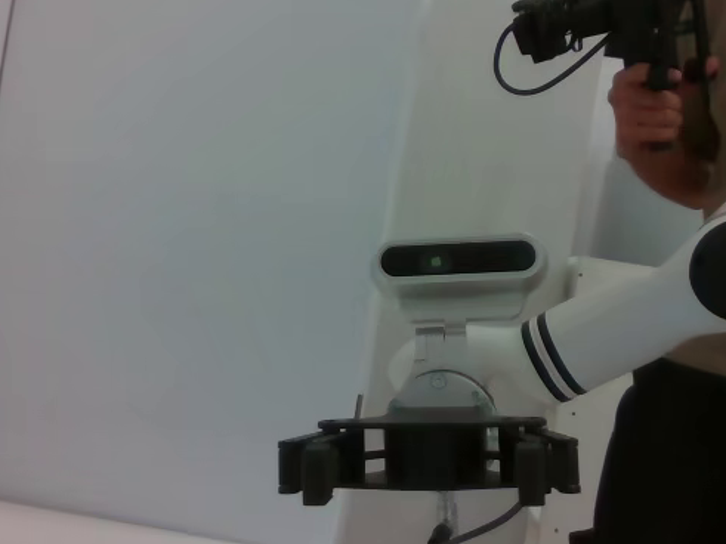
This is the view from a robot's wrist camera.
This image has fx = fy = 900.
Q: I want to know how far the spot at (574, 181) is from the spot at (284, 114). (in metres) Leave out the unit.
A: 1.047
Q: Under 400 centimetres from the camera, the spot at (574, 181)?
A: yes
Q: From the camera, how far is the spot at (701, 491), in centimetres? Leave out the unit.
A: 104.5
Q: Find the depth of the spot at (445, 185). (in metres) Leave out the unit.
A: 1.781
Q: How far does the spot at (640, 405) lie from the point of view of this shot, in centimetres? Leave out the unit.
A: 110.6
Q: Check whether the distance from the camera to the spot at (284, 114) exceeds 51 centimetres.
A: yes
